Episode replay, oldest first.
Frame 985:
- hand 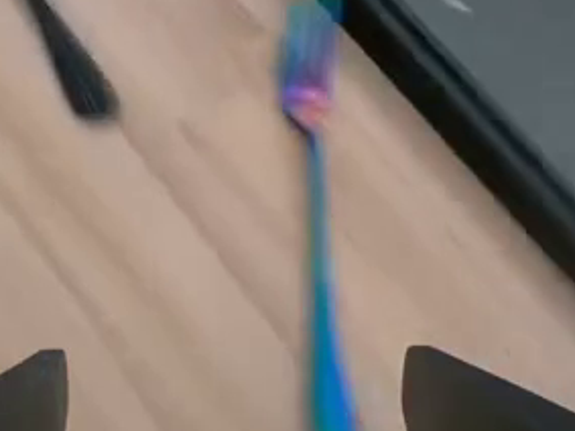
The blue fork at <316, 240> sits twenty-eight centimetres from the camera.
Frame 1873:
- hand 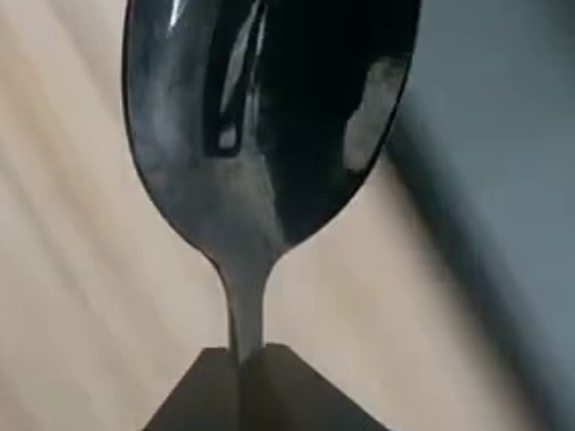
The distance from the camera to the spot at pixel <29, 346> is twenty-two centimetres.
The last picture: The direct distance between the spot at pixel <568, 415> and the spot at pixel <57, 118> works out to twenty-nine centimetres.
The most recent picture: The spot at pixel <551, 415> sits thirty-five centimetres from the camera.
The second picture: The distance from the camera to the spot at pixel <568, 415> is thirty-six centimetres.
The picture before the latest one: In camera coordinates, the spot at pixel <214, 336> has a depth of twenty-four centimetres.
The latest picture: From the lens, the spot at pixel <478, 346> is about thirty-four centimetres away.
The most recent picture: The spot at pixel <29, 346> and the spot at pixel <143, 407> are five centimetres apart.
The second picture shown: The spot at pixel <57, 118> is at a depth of twenty-five centimetres.
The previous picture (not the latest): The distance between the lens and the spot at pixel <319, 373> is twenty-five centimetres.
